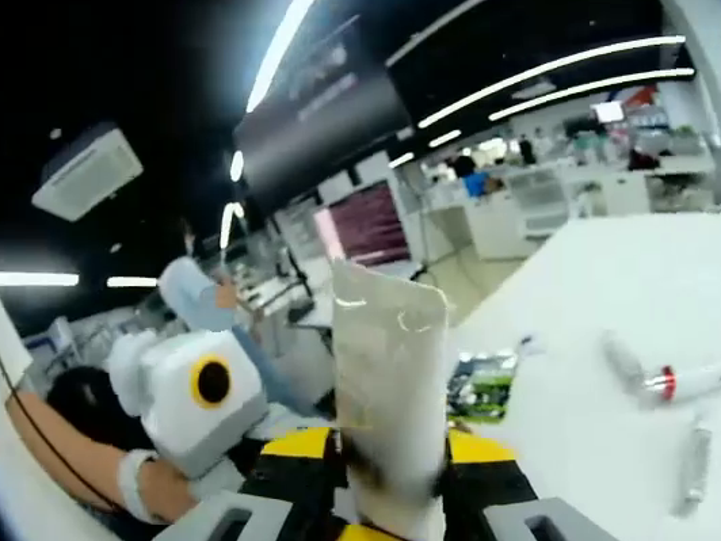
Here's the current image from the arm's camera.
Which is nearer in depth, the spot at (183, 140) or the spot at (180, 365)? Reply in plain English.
The spot at (180, 365) is closest.
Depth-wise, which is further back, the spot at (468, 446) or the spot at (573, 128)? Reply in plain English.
The spot at (573, 128) lies farther out.
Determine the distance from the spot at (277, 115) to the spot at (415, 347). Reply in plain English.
That's roughly 32.7 inches.
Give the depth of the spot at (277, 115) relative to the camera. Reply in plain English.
I'd say 28.2 inches.
